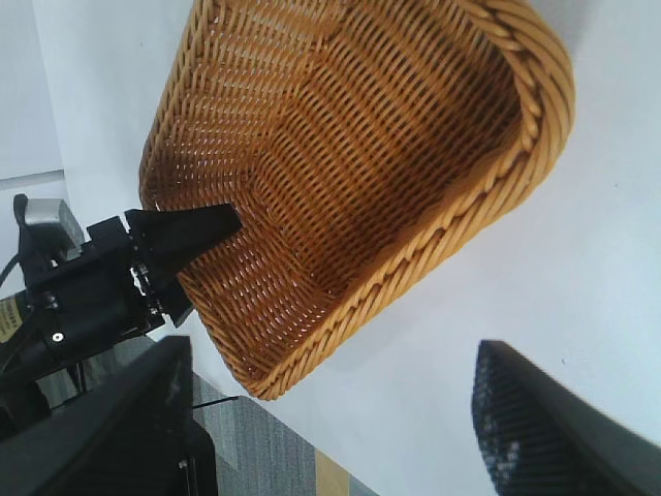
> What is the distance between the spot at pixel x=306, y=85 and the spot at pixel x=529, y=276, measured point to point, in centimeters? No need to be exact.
About 18 cm
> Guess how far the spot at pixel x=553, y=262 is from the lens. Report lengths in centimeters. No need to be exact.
About 27 cm
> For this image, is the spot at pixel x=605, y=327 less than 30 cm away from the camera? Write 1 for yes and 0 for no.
1
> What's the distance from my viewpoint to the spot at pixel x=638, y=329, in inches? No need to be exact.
About 10 in
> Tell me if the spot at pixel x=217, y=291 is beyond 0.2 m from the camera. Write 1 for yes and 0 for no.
1
